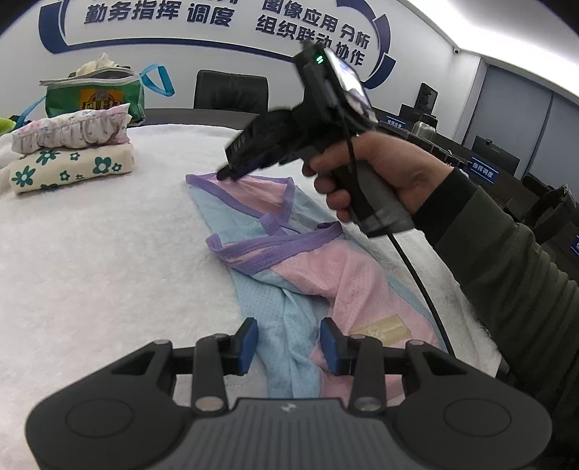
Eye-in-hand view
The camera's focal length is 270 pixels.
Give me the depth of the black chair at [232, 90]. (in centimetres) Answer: 142.1 cm
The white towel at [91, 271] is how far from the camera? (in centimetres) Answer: 16.7 cm
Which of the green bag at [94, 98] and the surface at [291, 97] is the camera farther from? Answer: the surface at [291, 97]
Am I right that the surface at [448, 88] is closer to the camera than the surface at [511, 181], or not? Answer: no
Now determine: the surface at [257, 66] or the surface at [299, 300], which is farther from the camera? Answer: the surface at [257, 66]
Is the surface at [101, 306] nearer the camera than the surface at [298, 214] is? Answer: yes
